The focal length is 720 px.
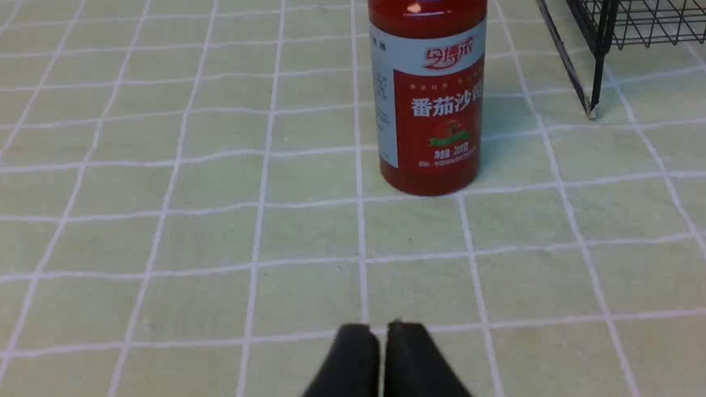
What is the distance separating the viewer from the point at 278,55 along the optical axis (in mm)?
458

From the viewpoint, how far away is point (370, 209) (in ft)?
1.137

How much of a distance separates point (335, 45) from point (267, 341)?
0.759 feet

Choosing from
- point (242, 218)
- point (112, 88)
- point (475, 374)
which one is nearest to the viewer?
point (475, 374)

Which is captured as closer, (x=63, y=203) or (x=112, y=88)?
(x=63, y=203)

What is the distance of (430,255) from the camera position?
322 millimetres

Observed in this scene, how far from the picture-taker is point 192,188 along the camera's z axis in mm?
368

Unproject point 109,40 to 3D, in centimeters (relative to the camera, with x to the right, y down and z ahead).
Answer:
(-16.2, -10.5, 48.8)

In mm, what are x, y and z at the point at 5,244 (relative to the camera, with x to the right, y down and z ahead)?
(-164, 22, 347)

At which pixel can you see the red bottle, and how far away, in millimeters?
[426, 58], 303 millimeters

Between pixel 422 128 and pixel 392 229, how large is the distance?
1.90 inches

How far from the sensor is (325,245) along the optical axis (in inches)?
13.04

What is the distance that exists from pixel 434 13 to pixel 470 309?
122 millimetres

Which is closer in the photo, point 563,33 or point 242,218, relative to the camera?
point 242,218

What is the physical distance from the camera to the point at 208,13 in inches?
19.98

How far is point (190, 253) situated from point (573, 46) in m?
0.260

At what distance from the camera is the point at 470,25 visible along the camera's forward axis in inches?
11.81

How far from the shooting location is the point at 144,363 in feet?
0.952
